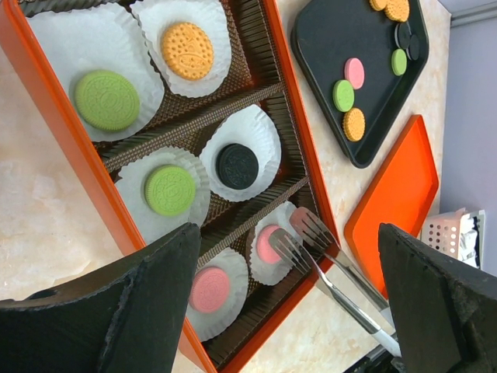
If the gripper were lined up over the orange cookie near (186, 48) but meant to reach the orange lid near (399, 194), which way should it shift in the image, left or right?
Right.
If a grayscale depth render shows close things white and distant things black, which would be whiter, the orange lid near (399, 194) or the orange cookie near (186, 48)?
The orange cookie.
Taking horizontal pixel position as a number rising toward the right, does the orange lid near (399, 194) score lower than the orange cookie near (186, 48)?
No.
Drag the crimped white paper cup near (91, 39) horizontally toward the nearest side edge of the frame. Which of its sides is at the back, right or left?
Right.
